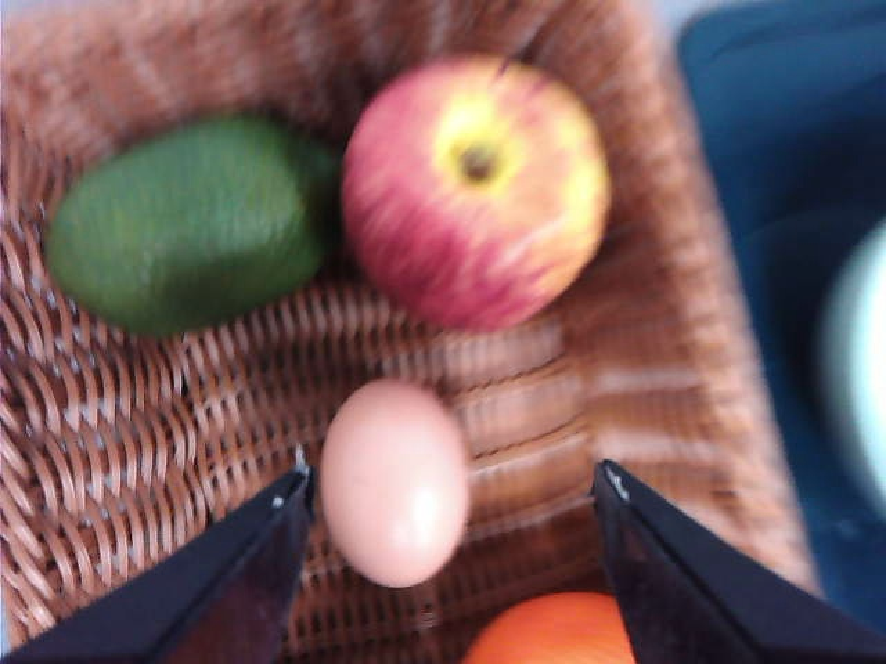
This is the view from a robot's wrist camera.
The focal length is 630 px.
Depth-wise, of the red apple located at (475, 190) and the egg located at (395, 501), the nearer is the red apple.
